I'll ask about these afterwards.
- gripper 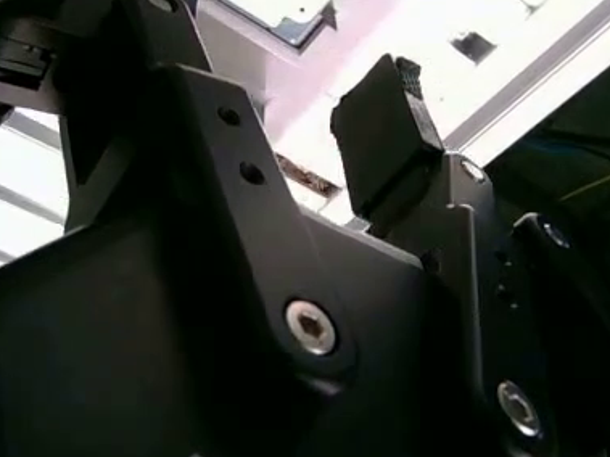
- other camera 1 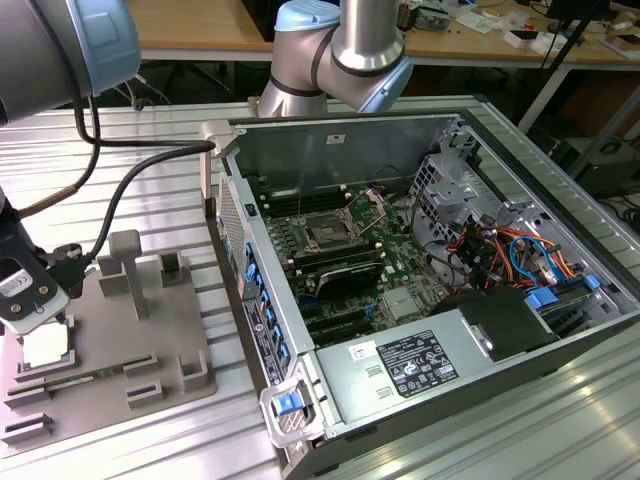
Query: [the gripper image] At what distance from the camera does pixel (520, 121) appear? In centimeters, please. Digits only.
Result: 23
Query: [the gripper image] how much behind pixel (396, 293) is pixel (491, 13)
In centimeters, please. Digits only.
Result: 11
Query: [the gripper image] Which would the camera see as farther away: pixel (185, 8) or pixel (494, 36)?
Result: pixel (494, 36)
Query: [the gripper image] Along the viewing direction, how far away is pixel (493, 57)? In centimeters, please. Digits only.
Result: 22
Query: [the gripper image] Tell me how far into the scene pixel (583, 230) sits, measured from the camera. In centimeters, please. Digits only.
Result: 151
